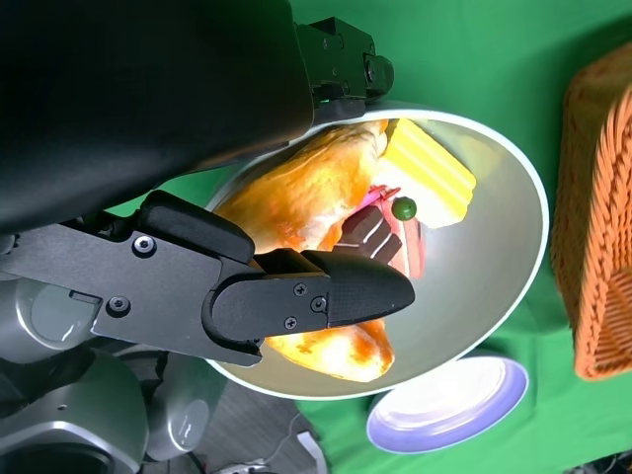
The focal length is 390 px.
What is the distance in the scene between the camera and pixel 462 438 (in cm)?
49.8

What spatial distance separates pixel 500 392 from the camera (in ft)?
1.564

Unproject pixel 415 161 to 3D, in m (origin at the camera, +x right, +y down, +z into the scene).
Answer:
(0.048, -0.039, 0.200)

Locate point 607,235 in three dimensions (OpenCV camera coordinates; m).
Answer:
(0.169, -0.001, 0.227)

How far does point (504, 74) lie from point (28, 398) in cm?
46.1

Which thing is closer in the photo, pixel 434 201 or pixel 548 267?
pixel 434 201

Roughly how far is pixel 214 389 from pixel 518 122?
488 millimetres

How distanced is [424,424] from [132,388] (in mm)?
356

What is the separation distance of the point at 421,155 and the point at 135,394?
406mm

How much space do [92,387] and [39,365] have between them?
0.051 meters

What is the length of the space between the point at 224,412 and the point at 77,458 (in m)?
1.583

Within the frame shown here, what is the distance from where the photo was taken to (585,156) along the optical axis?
0.784 feet

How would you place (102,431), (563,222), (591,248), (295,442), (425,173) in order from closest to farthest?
(425,173)
(591,248)
(563,222)
(102,431)
(295,442)

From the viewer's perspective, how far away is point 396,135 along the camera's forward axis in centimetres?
19.2

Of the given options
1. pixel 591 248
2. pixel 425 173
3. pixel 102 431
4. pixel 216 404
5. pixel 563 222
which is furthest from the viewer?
pixel 216 404

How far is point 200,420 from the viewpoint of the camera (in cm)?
50.3

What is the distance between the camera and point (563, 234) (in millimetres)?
316

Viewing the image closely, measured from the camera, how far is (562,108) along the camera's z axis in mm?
266

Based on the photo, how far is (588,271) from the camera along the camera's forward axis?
24.8 cm

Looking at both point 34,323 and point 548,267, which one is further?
point 548,267

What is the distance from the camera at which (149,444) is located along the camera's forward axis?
46.4 cm

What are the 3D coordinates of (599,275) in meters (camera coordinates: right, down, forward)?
(0.181, 0.024, 0.250)

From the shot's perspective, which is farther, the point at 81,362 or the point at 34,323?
the point at 81,362
